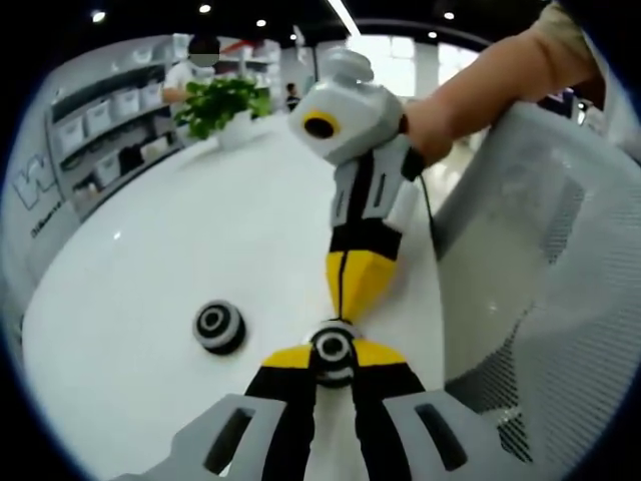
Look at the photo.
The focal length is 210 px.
The distance from the camera to the spot at (222, 390) is eleven centimetres.
The vector from the spot at (296, 148) to the spot at (404, 257) has a length of forty-six centimetres.
By my estimate, the spot at (381, 98) is eleven centimetres from the camera.
Looking at the spot at (296, 148) and the spot at (274, 324), the one further back is the spot at (296, 148).
The straight-line distance between the spot at (222, 390) and the spot at (381, 98) is twenty-three centimetres.
Of the two, the spot at (404, 257) and the spot at (316, 130), the one nearest the camera is the spot at (316, 130).
